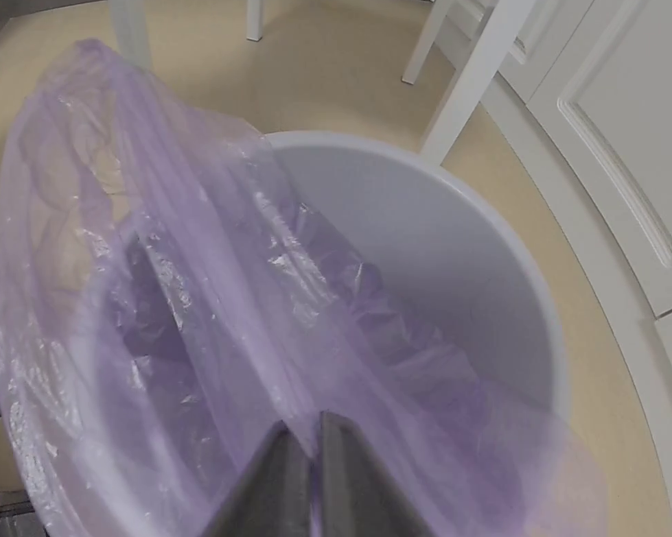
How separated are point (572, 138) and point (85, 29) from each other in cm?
97.5

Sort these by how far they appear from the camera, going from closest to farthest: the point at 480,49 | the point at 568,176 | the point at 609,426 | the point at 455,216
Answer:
the point at 455,216
the point at 480,49
the point at 609,426
the point at 568,176

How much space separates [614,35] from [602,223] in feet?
0.894

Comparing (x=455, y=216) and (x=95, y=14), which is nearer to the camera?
(x=455, y=216)

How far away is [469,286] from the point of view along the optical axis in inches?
8.65

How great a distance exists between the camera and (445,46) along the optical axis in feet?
2.366

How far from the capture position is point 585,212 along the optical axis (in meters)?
0.496

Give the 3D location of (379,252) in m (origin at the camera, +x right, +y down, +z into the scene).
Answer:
(0.031, -0.012, 0.252)

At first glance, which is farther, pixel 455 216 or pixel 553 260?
pixel 553 260

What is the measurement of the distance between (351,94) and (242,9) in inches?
15.01

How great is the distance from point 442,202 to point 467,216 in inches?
0.66

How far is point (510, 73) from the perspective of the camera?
1.836 feet

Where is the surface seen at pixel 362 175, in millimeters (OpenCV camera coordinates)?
(16, -57, 212)

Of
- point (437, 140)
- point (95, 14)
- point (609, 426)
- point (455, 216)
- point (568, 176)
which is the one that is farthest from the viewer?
point (95, 14)

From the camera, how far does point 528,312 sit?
0.184 m

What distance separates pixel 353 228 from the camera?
0.808 feet

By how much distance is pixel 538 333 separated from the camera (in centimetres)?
17.7

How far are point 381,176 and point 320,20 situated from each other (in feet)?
2.360

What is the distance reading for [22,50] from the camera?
1.631 feet

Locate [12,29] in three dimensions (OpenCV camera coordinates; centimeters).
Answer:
(-76.4, -55.3, 52.1)

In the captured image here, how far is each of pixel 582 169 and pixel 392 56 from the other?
0.451 metres

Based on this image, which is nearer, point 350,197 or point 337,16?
point 350,197

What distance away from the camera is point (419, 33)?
0.769m
